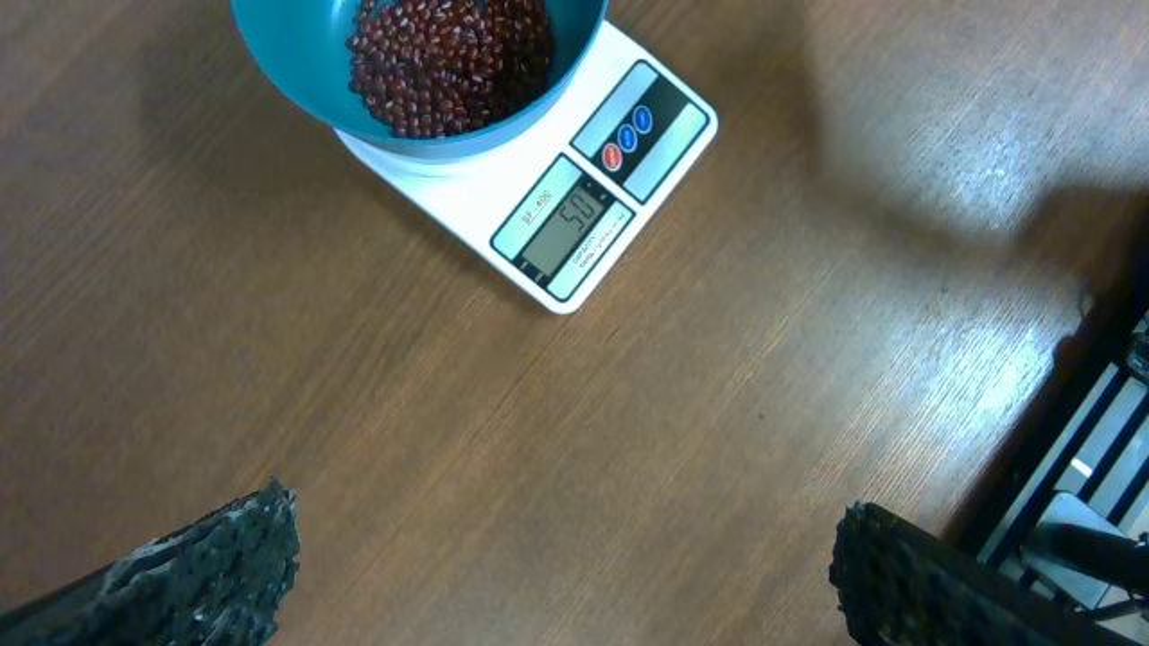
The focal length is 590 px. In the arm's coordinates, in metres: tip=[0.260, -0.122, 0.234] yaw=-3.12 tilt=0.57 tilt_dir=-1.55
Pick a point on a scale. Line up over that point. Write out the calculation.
Scale: pixel (548, 203)
Going straight down, the gripper lands at: (574, 430)
Error right in the picture ~ -0.015 m
Error up in the picture ~ 0.128 m
Picture right, in the arm's axes = (cos(yaw), sin(yaw)) = (cos(-3.12), sin(-3.12)) = (-1.000, -0.022)
Picture up, in the arm's axes = (-sin(yaw), cos(yaw)) = (0.022, -1.000)
Move = error right * picture right + error up * picture up = -0.015 * (-1.000, -0.022) + 0.128 * (0.022, -1.000) = (0.018, -0.128) m
Goal = tip + move = (0.260, -0.122) + (0.018, -0.128) = (0.278, -0.250) m
Distance to move = sqrt(0.018**2 + (-0.128)**2) = 0.129 m
Lined up to begin with (within 0.02 m)? 0.129 >= 0.02, so no
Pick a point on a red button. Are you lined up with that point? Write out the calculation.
Red button: pixel (613, 153)
Going straight down, the gripper lands at: (574, 430)
Error right in the picture ~ 0.021 m
Error up in the picture ~ 0.159 m
Picture right, in the arm's axes = (cos(yaw), sin(yaw)) = (cos(-3.12), sin(-3.12)) = (-1.000, -0.022)
Picture up, in the arm's axes = (-sin(yaw), cos(yaw)) = (0.022, -1.000)
Move = error right * picture right + error up * picture up = 0.021 * (-1.000, -0.022) + 0.159 * (0.022, -1.000) = (-0.018, -0.159) m
Goal = tip + move = (0.260, -0.122) + (-0.018, -0.159) = (0.242, -0.281) m
Distance to move = sqrt((-0.018)**2 + (-0.159)**2) = 0.160 m
Lined up (within 0.02 m)? 0.160 >= 0.02, so no
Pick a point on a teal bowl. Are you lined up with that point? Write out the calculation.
Teal bowl: pixel (297, 33)
Going straight down, the gripper lands at: (574, 430)
Error right in the picture ~ -0.137 m
Error up in the picture ~ 0.196 m
Picture right, in the arm's axes = (cos(yaw), sin(yaw)) = (cos(-3.12), sin(-3.12)) = (-1.000, -0.022)
Picture up, in the arm's axes = (-sin(yaw), cos(yaw)) = (0.022, -1.000)
Move = error right * picture right + error up * picture up = -0.137 * (-1.000, -0.022) + 0.196 * (0.022, -1.000) = (0.141, -0.193) m
Goal = tip + move = (0.260, -0.122) + (0.141, -0.193) = (0.401, -0.315) m
Distance to move = sqrt(0.141**2 + (-0.193)**2) = 0.239 m
Lined up (within 0.02 m)? 0.239 >= 0.02, so no
